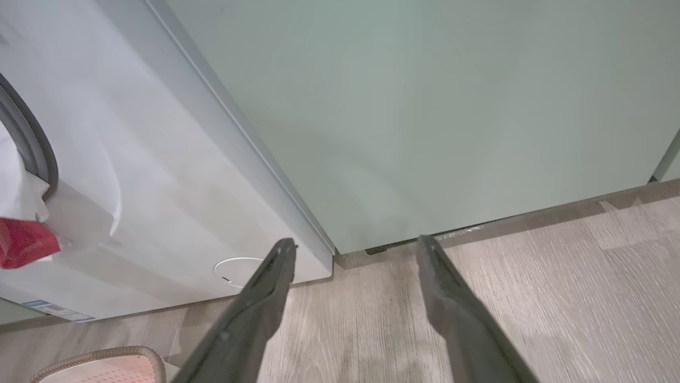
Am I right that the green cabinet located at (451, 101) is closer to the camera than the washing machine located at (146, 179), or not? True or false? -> True.
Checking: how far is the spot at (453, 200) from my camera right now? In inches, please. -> Around 13.7 inches.
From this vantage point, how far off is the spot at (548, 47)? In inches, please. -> Around 8.4 inches.
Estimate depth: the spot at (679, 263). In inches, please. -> Around 13.5 inches.
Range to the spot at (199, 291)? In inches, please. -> Around 20.0 inches.
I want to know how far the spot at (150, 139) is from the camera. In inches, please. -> Around 10.2 inches.
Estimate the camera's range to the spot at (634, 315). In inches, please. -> Around 12.9 inches.
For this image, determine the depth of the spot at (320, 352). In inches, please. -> Around 17.2 inches.
